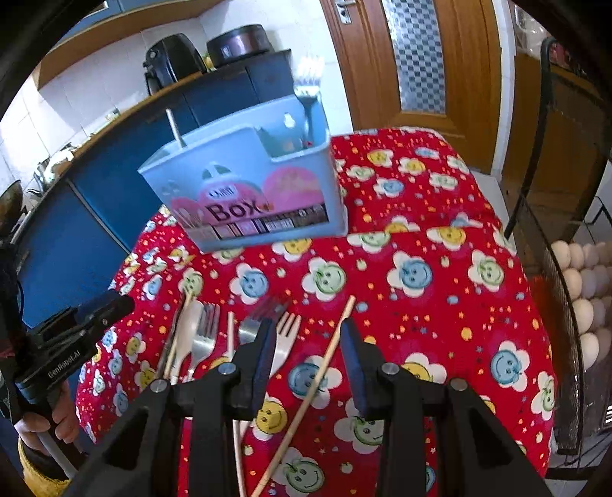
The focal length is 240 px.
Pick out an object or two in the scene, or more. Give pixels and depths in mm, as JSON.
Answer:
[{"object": "pale fork", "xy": [286, 340], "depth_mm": 177}, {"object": "red smiley tablecloth", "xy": [440, 237], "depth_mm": 188}, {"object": "wooden chopstick", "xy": [315, 386], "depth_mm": 152}]

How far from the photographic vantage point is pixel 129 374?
0.632ft

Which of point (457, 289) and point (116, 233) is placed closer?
point (457, 289)

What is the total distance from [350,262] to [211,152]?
0.493ft

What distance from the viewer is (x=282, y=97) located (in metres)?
1.02

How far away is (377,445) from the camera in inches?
4.52

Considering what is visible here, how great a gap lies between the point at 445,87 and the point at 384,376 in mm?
1351

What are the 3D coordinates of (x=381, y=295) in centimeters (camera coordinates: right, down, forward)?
(6.0, 2.4, 18.1)

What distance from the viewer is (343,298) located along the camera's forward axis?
0.19m

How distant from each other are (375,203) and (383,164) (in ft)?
0.30

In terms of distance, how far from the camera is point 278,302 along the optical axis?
20.6 cm

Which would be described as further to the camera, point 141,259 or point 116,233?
point 116,233

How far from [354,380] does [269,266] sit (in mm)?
159

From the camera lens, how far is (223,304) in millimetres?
218

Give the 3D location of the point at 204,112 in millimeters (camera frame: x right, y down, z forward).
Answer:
(-373, -558, 665)

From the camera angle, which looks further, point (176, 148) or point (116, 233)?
point (116, 233)

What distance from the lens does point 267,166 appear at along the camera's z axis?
0.17 m

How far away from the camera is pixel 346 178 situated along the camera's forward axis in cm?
30.6
